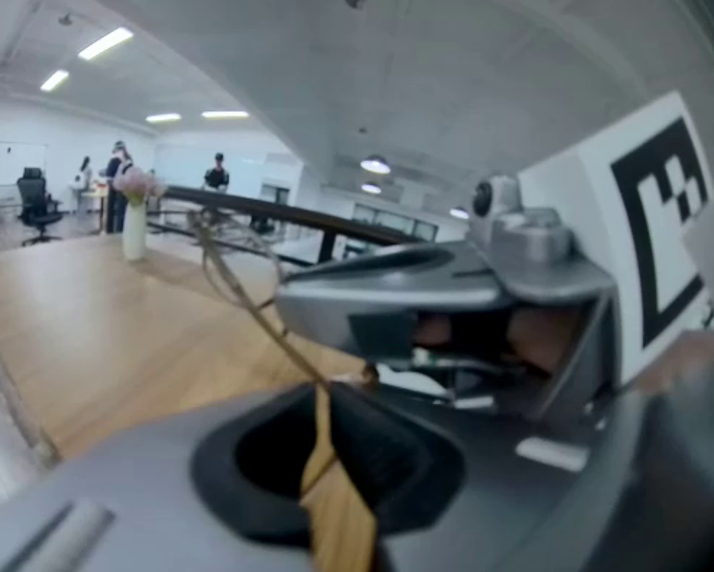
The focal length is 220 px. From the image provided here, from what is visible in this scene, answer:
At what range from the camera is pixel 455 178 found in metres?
5.619

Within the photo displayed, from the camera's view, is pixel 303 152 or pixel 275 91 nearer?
pixel 275 91

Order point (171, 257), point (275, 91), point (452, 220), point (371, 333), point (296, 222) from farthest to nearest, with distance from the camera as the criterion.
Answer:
point (452, 220) → point (275, 91) → point (296, 222) → point (171, 257) → point (371, 333)

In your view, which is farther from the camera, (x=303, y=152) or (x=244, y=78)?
(x=303, y=152)

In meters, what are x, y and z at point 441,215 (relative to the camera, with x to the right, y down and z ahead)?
(2.488, -2.032, 6.114)

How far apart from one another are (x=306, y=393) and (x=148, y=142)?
712.7cm

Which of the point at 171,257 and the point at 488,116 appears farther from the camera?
the point at 488,116

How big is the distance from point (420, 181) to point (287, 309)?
20.897 ft

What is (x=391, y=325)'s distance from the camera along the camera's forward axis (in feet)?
0.237

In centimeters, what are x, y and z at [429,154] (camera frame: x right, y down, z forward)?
(182.8, -311.8, 471.2)

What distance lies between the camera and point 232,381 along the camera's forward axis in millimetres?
262

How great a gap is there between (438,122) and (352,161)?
2.518 metres

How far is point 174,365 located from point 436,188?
6589 millimetres

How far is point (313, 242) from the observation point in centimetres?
482.9

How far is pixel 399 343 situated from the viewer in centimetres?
7.4

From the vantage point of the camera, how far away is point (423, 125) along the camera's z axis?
3660 millimetres

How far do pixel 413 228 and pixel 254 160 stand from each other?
4487mm

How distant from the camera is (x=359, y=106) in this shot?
10.925 feet

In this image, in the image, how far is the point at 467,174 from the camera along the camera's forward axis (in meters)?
5.285

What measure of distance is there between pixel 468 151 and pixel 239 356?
569.9 cm

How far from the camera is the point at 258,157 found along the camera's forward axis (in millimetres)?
4004

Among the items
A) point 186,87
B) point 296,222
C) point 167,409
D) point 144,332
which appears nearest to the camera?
point 167,409

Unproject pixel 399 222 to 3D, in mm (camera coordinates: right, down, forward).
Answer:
(1197, -1763, 5964)
